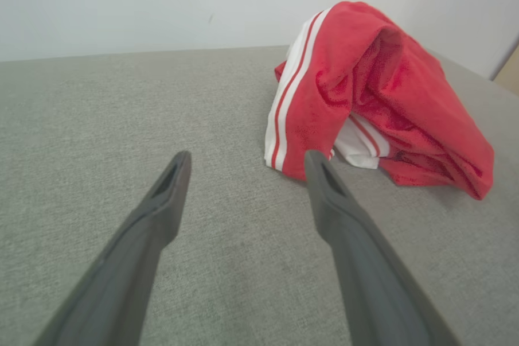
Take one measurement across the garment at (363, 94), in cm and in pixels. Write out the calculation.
Real span ≈ 15.5 cm
Edge pixels: (279, 85), (462, 105)
Span in pixels = √((462 - 279)² + (105 - 85)²) = 184 px
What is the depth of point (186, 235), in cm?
18.0
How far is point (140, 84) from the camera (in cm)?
30.4
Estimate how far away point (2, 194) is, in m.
0.180
